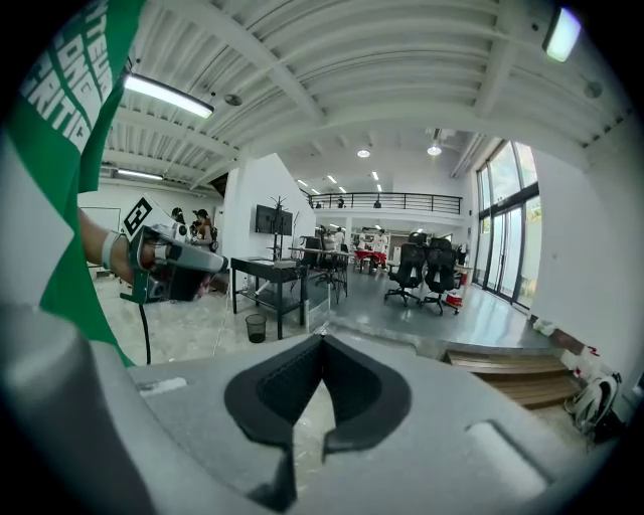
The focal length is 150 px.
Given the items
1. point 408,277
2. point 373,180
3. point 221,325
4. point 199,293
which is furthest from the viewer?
point 373,180

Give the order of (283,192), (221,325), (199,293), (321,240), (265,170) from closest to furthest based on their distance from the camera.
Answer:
(199,293) → (221,325) → (321,240) → (265,170) → (283,192)

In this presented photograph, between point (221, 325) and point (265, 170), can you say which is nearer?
point (221, 325)

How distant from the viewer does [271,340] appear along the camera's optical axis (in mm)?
1624

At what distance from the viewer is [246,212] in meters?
2.54

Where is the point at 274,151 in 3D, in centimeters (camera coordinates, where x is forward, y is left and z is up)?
(216.2, 80.8, 187.0)

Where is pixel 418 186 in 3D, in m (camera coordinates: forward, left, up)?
(5.950, -4.462, 3.526)

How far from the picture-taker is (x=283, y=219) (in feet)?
13.50

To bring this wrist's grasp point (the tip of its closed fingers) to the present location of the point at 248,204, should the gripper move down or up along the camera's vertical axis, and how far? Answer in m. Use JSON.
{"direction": "up", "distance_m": 1.113}

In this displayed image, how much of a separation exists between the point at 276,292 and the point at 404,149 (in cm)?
774.6

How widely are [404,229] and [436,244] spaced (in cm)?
614.0

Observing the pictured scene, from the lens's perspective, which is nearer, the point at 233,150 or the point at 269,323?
the point at 269,323

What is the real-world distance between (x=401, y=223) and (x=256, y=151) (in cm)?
690.7

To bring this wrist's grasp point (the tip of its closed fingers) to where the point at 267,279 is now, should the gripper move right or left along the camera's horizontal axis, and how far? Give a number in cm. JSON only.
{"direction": "left", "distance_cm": 61.2}

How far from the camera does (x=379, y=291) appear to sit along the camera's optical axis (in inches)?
117.11

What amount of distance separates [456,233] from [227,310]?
885.2 cm

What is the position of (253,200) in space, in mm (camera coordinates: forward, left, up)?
(3358, 1681, 1500)

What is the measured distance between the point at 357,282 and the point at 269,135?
3.52m

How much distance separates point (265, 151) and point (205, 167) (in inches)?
87.93

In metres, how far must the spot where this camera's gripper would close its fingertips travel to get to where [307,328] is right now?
1.32

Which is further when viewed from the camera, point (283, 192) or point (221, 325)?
point (283, 192)

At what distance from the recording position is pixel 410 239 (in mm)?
2169

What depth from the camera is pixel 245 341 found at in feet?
4.99

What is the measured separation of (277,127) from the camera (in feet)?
6.12

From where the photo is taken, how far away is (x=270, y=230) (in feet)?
12.62

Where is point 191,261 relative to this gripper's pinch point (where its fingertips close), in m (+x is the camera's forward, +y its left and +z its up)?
(0.066, 0.174, 0.055)

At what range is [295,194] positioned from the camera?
471.6 centimetres
